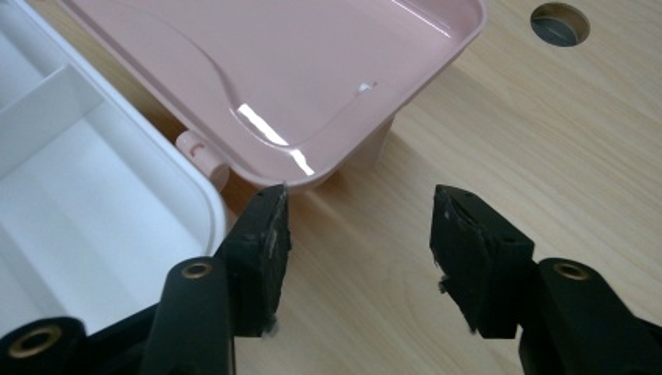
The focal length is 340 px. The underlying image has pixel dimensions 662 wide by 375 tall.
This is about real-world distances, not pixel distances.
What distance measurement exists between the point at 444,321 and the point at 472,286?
162 mm

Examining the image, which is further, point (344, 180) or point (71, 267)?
point (344, 180)

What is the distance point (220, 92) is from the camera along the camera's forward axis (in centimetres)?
16.1

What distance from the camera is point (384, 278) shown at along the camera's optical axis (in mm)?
229

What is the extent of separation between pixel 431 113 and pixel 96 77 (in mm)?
221

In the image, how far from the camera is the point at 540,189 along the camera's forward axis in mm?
247

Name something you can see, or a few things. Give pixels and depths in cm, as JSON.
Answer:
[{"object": "box", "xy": [77, 180], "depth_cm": 14.7}]

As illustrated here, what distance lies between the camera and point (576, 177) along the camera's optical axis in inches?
9.81

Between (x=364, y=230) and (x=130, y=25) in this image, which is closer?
(x=130, y=25)

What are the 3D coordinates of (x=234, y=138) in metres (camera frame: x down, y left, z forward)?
(-0.021, 0.042, 0.149)

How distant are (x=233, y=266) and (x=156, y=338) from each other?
22mm

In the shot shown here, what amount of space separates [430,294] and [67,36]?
38.1 cm

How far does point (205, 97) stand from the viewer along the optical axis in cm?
15.8

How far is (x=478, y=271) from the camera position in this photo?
74 mm

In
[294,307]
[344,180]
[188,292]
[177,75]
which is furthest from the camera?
[344,180]

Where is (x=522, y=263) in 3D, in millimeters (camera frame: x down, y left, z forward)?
(16, -39, 69)

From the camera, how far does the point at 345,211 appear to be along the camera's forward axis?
0.804ft

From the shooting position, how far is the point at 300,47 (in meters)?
0.176
